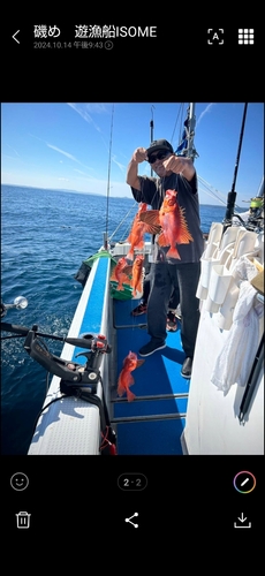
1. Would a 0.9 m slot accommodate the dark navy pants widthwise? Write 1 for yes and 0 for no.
1
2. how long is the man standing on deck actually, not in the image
About 1.6 m
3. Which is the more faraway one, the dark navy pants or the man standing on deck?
The dark navy pants
